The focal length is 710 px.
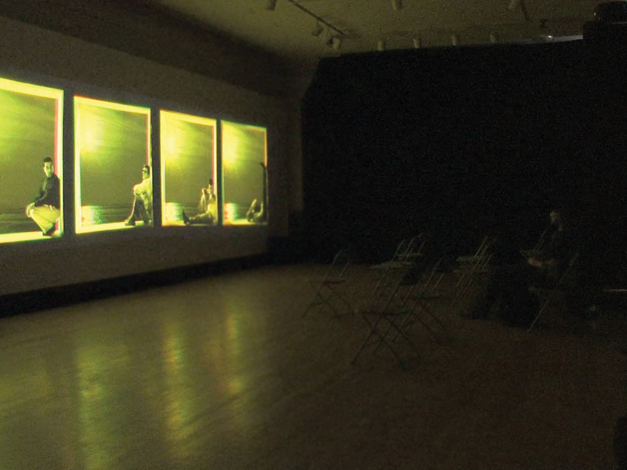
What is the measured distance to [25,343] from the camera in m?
6.20

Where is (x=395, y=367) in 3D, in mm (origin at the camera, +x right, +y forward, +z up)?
(599, 5202, -963)

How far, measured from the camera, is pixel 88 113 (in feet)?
28.3

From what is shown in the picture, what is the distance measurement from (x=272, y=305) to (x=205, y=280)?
2919mm

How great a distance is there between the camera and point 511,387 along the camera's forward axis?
4.64m

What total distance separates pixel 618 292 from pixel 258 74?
1049 centimetres

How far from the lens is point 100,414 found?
13.3ft

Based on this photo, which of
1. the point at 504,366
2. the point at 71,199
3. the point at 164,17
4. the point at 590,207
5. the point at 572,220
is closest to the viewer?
the point at 590,207

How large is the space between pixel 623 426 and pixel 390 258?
9599 mm

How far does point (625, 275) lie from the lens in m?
3.09

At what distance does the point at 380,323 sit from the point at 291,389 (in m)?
2.49

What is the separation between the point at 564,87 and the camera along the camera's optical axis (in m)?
11.8

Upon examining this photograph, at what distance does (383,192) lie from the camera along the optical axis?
43.7 ft

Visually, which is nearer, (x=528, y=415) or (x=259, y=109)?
(x=528, y=415)

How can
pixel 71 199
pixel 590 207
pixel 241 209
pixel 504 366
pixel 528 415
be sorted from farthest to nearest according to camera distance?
pixel 241 209
pixel 71 199
pixel 504 366
pixel 528 415
pixel 590 207

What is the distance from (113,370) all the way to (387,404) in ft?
6.81

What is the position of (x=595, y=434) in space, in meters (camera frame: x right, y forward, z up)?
(1.46, 3.67, -1.03)

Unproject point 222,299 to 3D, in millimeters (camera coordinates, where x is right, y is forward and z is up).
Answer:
(-1145, 8989, -807)

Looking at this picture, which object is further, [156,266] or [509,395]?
[156,266]

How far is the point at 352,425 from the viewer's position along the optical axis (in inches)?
150

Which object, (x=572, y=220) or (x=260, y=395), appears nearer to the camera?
(x=260, y=395)

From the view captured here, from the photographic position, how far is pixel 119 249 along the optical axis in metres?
9.38

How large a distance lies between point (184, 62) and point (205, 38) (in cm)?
76
